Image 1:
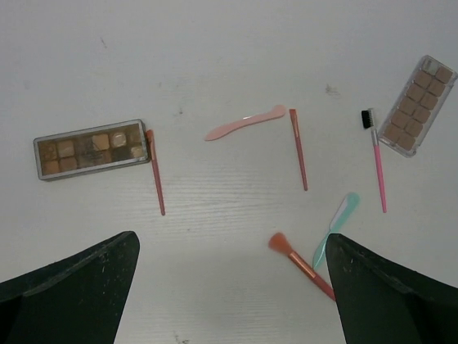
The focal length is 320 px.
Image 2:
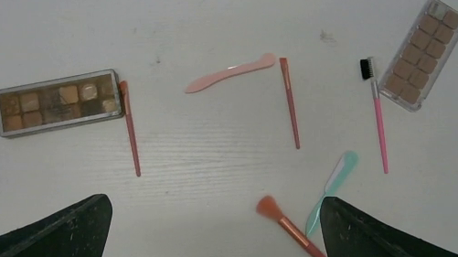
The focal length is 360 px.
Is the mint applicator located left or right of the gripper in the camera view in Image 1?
Right.
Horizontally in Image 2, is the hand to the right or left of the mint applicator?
Left.
